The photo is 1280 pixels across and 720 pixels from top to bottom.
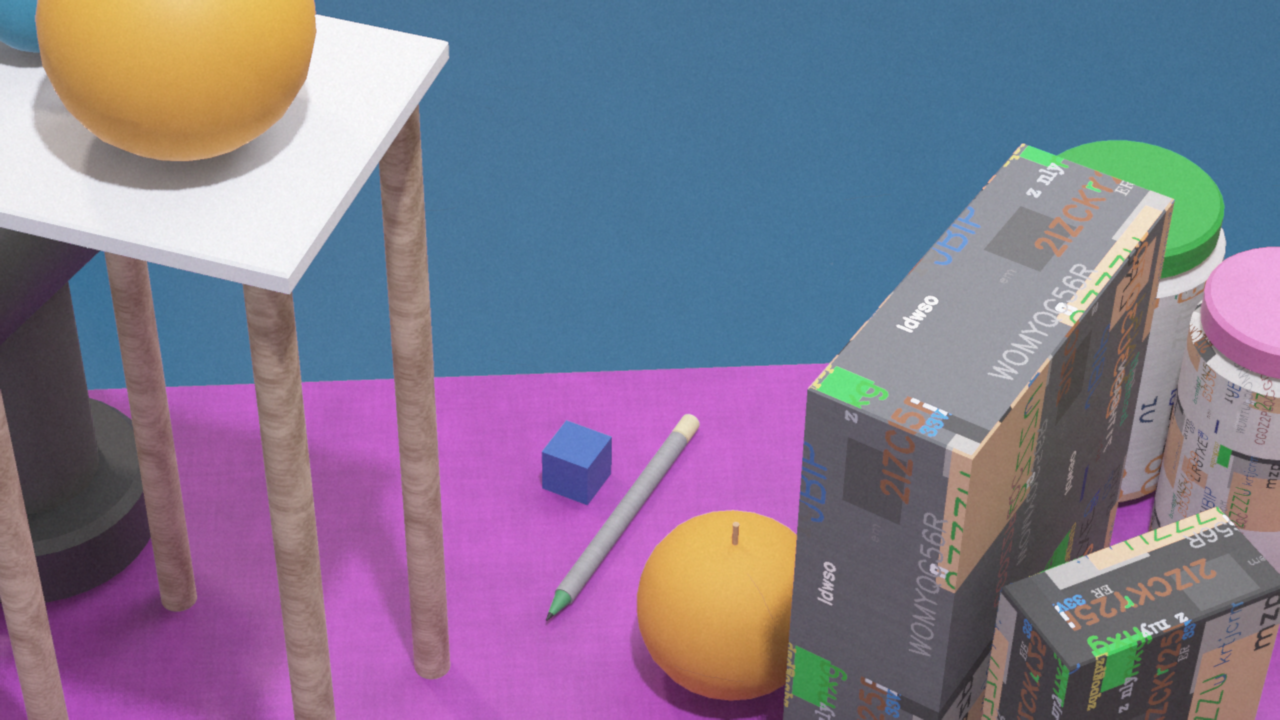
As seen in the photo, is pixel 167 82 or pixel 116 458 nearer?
pixel 167 82

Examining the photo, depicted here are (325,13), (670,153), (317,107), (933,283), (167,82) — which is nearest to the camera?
(167,82)

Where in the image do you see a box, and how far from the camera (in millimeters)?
[970, 440], 821 millimeters

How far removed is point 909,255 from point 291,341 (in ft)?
4.930

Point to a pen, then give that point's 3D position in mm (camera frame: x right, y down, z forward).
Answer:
(623, 514), at (-7, 64, 1088)

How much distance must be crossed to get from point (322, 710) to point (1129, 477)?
0.375 metres

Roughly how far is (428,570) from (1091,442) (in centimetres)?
25.3

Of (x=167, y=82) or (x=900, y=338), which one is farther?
(x=900, y=338)

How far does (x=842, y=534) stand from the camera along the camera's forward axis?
34.26 inches

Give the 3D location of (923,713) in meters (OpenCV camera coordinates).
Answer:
(0.098, 0.122, 0.901)

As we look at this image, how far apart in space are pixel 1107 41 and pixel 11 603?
5.766 feet

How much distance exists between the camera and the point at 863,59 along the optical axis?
246.7cm

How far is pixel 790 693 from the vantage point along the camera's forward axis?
936 mm

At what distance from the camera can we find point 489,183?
232.0 cm

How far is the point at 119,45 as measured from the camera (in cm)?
74.5

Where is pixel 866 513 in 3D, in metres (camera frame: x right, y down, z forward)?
(0.074, 0.050, 0.858)

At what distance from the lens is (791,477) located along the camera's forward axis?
1.117m

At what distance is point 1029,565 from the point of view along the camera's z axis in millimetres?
929

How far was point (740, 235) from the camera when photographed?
2.269 metres
